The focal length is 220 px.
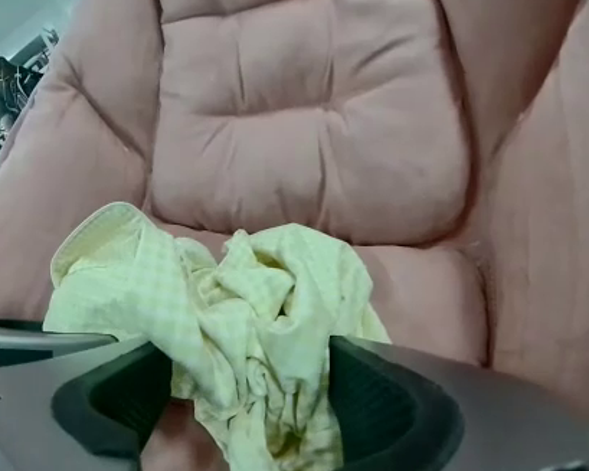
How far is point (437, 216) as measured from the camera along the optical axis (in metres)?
0.162

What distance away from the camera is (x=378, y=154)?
0.554ft

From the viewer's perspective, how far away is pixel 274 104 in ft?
0.706

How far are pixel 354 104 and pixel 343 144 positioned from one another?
3.8cm

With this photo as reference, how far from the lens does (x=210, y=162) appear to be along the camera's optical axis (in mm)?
221

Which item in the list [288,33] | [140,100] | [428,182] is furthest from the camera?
[140,100]

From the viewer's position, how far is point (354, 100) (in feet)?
0.573

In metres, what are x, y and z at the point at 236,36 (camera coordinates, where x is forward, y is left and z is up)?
(0.191, 0.055, 0.230)

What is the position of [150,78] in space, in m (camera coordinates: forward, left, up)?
(0.211, 0.183, 0.215)

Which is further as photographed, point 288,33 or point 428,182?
point 288,33

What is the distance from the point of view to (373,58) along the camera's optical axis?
154 millimetres

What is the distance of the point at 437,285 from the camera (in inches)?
5.82

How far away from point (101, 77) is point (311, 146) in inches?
11.23

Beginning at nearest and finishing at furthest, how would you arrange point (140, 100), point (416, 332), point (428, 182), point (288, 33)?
point (416, 332) < point (428, 182) < point (288, 33) < point (140, 100)

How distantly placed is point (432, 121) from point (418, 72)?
0.041 meters

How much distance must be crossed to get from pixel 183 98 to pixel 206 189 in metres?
0.120

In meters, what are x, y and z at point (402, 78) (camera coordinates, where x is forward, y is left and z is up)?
(0.148, -0.091, 0.122)

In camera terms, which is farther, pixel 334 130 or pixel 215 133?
pixel 215 133

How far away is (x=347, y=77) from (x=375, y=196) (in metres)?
0.110

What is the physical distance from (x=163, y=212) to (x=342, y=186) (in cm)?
21.5

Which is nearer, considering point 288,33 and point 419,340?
point 419,340

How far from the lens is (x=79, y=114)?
0.538 ft

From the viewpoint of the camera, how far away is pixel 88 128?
172 mm
